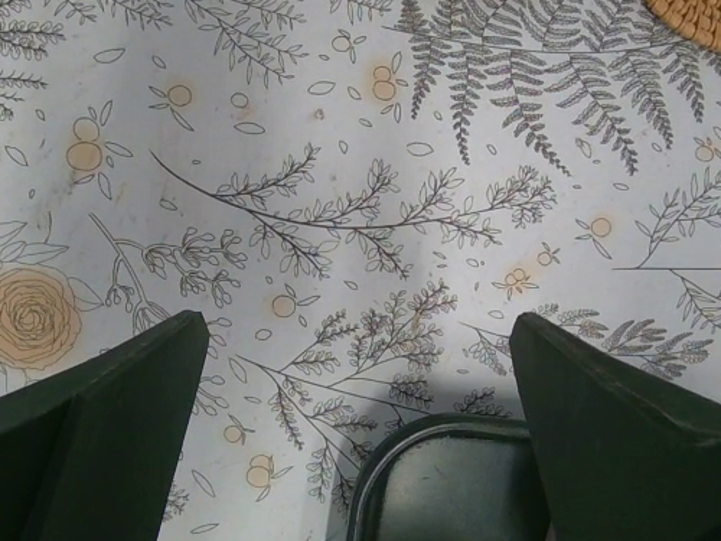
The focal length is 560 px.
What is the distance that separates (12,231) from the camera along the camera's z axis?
0.689ft

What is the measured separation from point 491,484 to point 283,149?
0.161 metres

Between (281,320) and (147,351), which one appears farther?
(281,320)

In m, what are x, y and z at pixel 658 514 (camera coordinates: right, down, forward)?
(0.041, 0.034, 0.076)

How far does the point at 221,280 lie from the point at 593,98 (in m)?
0.167

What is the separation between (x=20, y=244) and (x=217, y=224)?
0.239 feet

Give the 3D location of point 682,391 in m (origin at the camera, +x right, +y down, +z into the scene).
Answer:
(0.053, 0.020, 0.092)

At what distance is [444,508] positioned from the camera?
233 mm

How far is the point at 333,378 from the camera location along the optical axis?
0.740ft

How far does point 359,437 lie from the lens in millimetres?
229

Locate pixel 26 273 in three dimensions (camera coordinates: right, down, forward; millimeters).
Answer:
(-126, 1, 212)

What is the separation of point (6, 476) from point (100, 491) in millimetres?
26

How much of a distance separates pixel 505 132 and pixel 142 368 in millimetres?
170

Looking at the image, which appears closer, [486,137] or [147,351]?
[147,351]

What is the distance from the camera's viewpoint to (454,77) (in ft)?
0.722

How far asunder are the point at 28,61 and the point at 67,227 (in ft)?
0.205

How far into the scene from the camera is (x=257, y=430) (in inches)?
8.84

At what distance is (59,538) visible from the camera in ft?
0.269

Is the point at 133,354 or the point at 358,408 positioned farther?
the point at 358,408

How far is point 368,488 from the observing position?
205 millimetres

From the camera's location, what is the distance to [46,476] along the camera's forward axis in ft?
0.256
